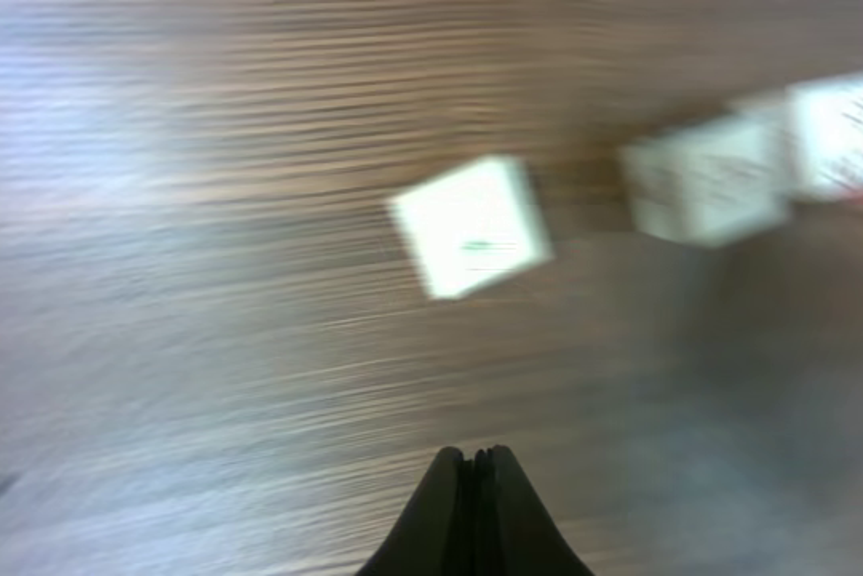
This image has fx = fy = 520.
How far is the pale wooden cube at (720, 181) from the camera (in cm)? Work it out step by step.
True size ≈ 4.3 cm
Endpoints: (631, 206), (773, 167)
Size in the image = √((773 - 631)² + (206 - 167)²) = 147 px
Depth = focal length · true size / size in the image = 520 · 4.3 / 147 = 15.2 cm
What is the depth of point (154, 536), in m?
0.17
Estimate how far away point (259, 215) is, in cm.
15.2
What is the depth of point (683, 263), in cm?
18.1
